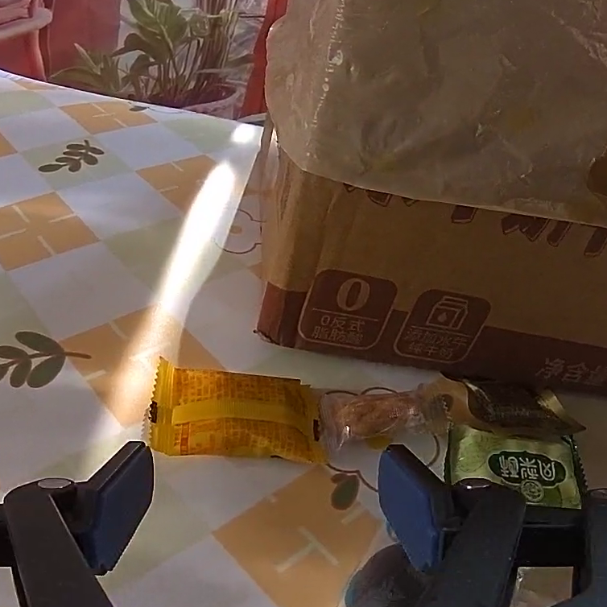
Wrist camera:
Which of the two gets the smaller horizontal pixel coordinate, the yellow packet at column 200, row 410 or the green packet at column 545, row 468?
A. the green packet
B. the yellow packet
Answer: B
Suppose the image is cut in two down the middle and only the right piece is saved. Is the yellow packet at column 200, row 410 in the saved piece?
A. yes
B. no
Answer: B
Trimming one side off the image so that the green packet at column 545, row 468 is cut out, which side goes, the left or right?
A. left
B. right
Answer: B
